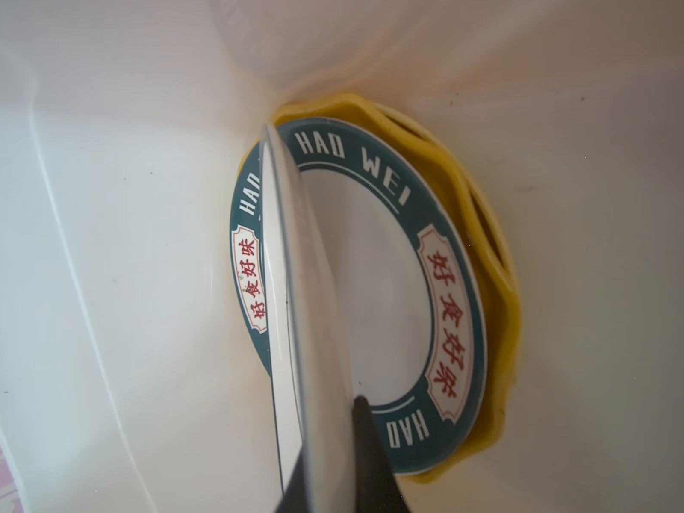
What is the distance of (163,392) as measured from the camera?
189mm

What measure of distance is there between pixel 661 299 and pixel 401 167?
10.1cm

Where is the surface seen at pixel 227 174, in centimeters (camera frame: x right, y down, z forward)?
(-8.0, -5.4, 19.9)

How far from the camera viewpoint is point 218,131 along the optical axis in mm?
182

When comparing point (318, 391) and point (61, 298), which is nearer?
point (318, 391)

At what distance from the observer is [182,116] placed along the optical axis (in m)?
0.17

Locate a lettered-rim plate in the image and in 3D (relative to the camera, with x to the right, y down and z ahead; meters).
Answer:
(437, 248), at (0.036, -0.003, 0.108)

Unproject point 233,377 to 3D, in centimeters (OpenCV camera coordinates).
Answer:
(-8.2, 8.6, 21.9)

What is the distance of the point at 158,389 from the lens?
0.19 metres

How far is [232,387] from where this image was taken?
21.8 cm

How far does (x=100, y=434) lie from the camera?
168 mm

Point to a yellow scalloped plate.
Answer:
[499, 284]

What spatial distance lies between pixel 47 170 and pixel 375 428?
0.626 ft

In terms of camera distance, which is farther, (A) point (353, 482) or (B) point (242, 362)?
(B) point (242, 362)

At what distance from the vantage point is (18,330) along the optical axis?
5.79 inches

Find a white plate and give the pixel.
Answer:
(304,311)

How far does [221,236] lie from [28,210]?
97mm

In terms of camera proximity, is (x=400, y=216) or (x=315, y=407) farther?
(x=400, y=216)

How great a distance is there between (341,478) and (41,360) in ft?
0.60

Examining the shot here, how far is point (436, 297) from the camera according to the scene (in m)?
0.12
